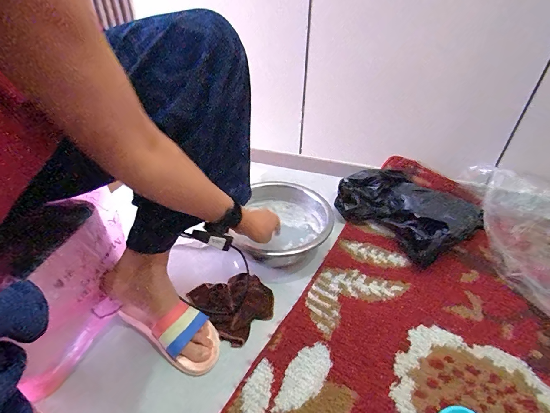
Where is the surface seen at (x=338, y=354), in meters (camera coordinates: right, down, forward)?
(0.120, 0.279, 0.567)

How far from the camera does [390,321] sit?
2.034ft

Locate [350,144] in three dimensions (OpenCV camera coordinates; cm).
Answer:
(34.8, -28.8, 139.3)

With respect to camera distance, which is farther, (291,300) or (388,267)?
(388,267)

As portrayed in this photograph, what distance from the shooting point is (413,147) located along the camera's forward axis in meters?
1.133

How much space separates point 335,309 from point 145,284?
15.06 inches

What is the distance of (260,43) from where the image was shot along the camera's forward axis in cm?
92.6

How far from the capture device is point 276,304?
657 mm

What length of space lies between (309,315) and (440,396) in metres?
0.256

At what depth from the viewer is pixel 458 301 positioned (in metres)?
0.669

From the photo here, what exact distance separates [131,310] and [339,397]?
1.342 feet

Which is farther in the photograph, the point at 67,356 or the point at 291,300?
the point at 291,300

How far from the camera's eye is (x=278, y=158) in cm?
112.6

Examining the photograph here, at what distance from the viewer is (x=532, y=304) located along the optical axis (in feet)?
2.137

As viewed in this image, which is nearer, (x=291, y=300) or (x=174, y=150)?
(x=174, y=150)

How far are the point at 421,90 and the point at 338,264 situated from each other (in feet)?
2.115

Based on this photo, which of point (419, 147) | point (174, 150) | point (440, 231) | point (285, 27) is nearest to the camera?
point (174, 150)

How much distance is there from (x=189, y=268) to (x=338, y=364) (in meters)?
0.424

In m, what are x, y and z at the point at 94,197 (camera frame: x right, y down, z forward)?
(-0.348, -0.018, 0.583)

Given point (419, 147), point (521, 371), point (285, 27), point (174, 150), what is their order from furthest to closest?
point (419, 147)
point (285, 27)
point (521, 371)
point (174, 150)

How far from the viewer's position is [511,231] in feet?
2.567

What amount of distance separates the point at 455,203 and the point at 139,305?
785mm

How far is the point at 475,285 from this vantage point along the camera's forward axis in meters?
0.700
